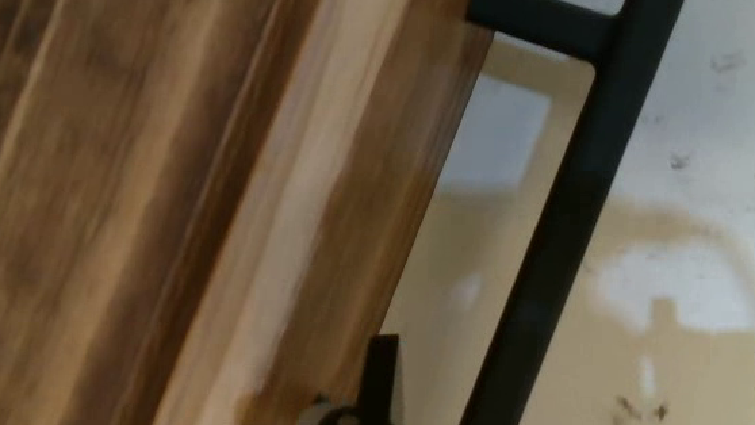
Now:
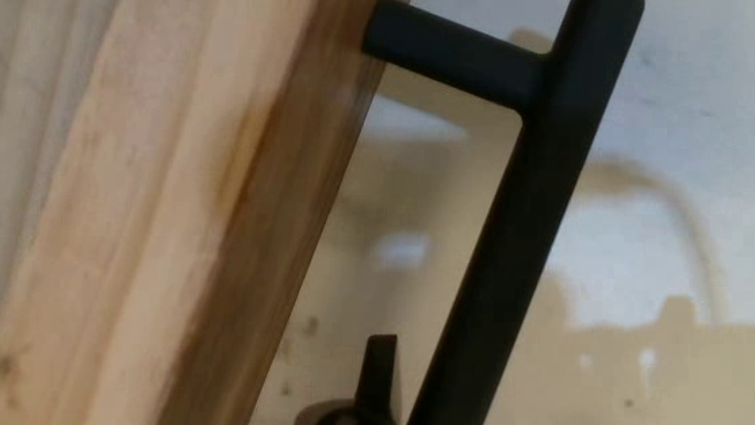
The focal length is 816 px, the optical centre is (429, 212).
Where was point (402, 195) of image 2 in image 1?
out of view
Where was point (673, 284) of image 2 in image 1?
out of view
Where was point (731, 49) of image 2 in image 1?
out of view
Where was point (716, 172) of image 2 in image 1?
out of view
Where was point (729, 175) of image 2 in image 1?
out of view
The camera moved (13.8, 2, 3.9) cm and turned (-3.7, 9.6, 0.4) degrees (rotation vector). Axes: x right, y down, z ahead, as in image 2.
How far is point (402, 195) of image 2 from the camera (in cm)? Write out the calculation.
Match in image 1: out of view, so can't triangulate
Depth ~ 25.1 cm
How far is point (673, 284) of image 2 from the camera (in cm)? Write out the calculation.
Match in image 1: out of view, so can't triangulate
Depth ~ 24.6 cm
